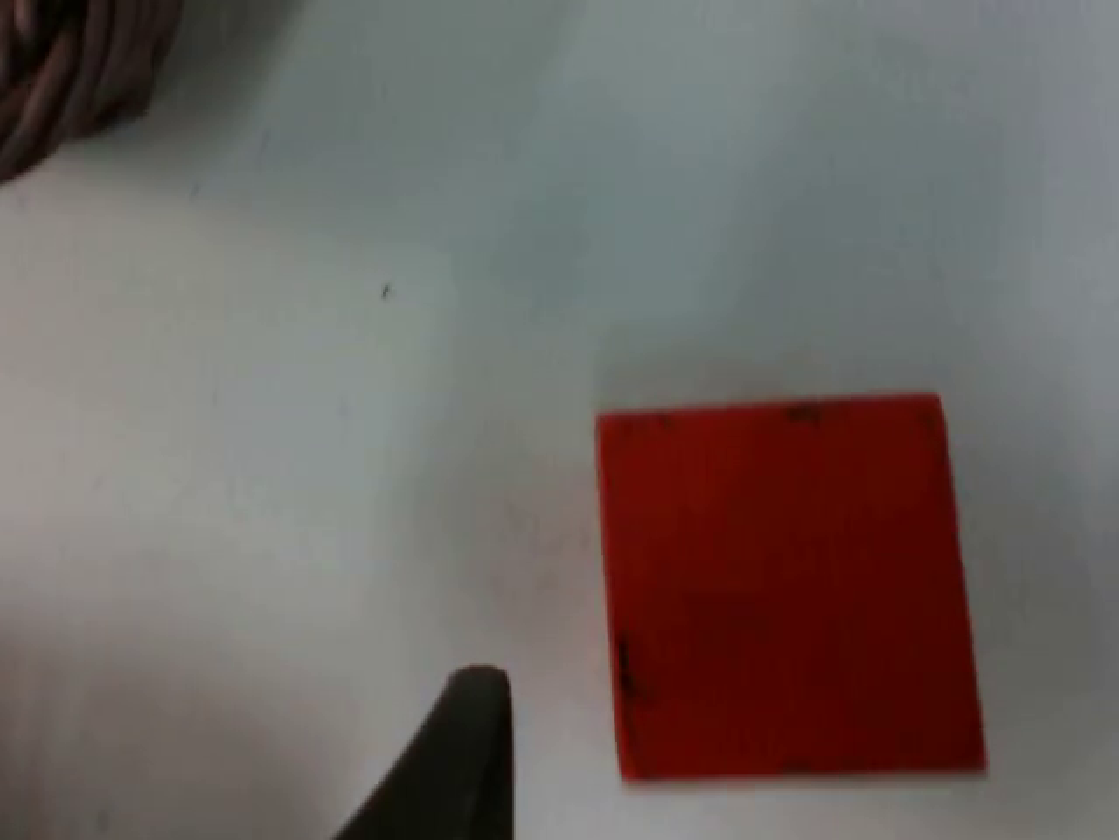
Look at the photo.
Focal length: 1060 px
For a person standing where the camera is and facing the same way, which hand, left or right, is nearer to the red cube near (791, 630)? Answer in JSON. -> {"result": "right"}
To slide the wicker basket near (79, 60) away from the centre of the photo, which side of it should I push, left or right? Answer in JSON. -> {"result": "right"}
